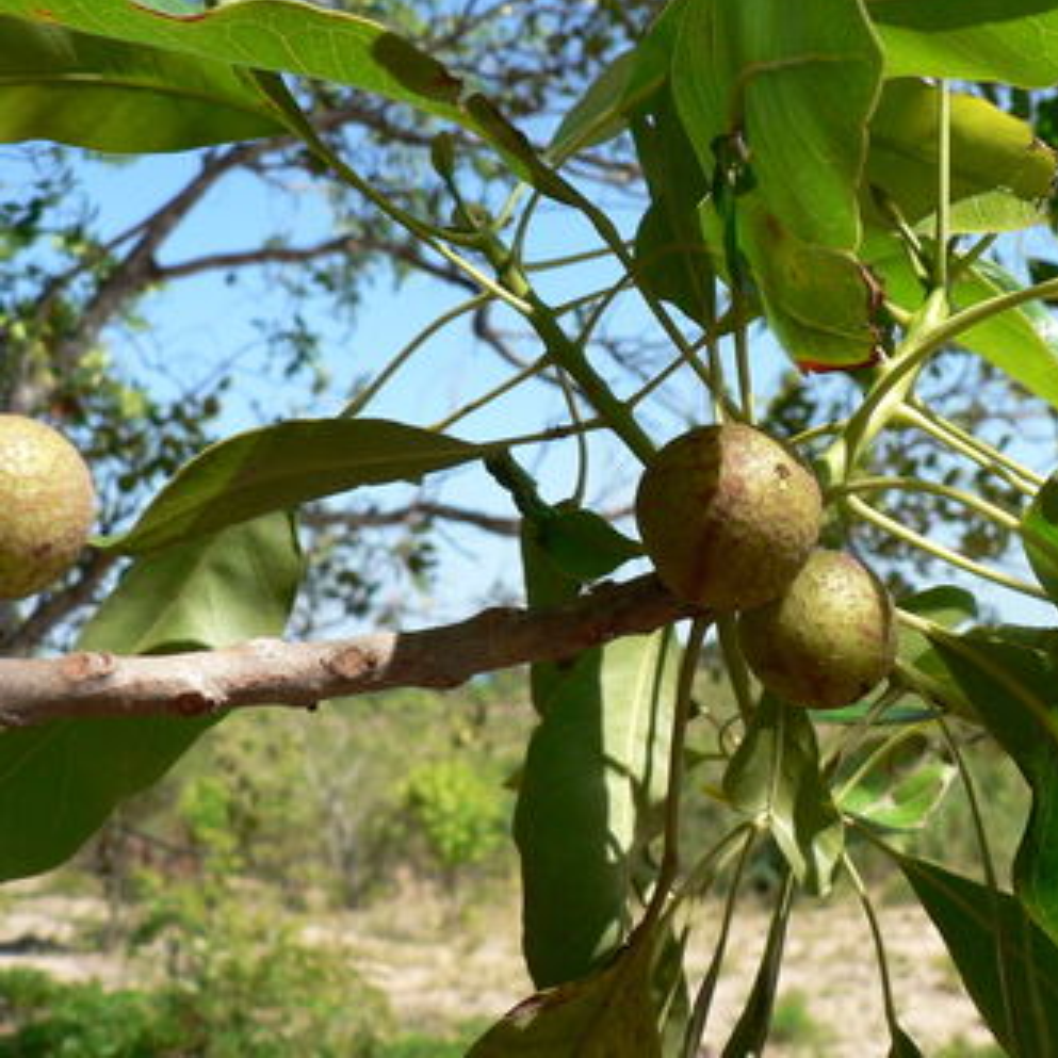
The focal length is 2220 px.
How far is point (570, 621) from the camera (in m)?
0.431
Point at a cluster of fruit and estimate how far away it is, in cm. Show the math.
Position in the image: (765, 564)
Opposite edges: (669, 445), (867, 692)
Size in pixels = sqrt((867 - 669)**2 + (692 - 445)**2) = 317 px
Real size ~ 6.2 cm
Distance = focal length * real size / size in pixels = 2220 * 6.2 / 317 = 43.4 cm
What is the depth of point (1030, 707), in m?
0.476
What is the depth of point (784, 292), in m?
0.463
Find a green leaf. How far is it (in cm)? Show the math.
Position in the image: (286, 474)
Opposite edges: (100, 541), (481, 445)
Size in pixels = sqrt((481 - 100)**2 + (541 - 445)**2) = 393 px
Real size ~ 8.3 cm
Distance = focal length * real size / size in pixels = 2220 * 8.3 / 393 = 46.9 cm
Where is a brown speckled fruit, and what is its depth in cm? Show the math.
Position in the image: (727, 516)
Opposite edges: (676, 439), (781, 592)
Size in pixels = sqrt((781 - 676)**2 + (592 - 439)**2) = 186 px
Real size ~ 3.6 cm
Distance = focal length * real size / size in pixels = 2220 * 3.6 / 186 = 43.0 cm
